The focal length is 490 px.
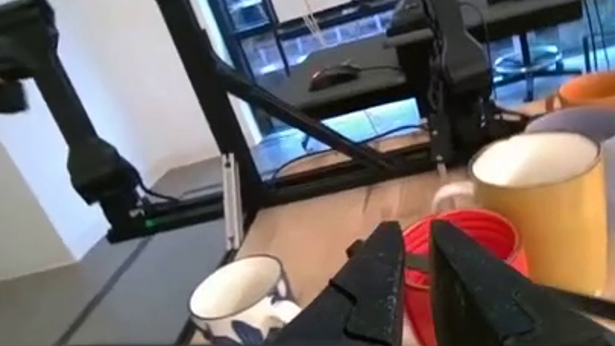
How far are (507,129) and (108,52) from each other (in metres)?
3.18

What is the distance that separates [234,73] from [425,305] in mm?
556

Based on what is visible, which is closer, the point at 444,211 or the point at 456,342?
the point at 456,342

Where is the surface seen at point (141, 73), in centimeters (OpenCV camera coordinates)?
(-109.5, -67.2, 344.5)

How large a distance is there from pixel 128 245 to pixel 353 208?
2.75m

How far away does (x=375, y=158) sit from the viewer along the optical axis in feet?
2.52

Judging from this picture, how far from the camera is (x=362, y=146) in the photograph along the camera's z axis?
772 millimetres

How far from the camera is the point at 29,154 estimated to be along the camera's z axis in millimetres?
3018

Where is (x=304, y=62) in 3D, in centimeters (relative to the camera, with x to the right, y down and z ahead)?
(-0.5, -32.1, 143.5)

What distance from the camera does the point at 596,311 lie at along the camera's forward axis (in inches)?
7.10

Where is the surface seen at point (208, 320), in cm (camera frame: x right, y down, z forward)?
(-7.6, 11.6, 40.5)

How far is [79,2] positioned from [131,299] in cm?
192.3

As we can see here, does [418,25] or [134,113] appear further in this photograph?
[134,113]

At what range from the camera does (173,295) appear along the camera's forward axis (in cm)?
241.7

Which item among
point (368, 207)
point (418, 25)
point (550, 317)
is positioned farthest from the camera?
point (418, 25)

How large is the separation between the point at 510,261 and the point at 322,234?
1.402 ft

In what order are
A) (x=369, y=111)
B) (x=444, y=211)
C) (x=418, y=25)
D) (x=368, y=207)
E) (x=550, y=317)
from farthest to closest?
1. (x=369, y=111)
2. (x=418, y=25)
3. (x=368, y=207)
4. (x=444, y=211)
5. (x=550, y=317)

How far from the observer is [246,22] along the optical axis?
138.04 inches

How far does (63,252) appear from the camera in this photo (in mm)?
3183

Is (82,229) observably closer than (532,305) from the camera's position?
No

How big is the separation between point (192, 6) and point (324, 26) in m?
2.67

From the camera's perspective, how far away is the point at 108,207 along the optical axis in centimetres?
89.3

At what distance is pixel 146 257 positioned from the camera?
292.5 cm
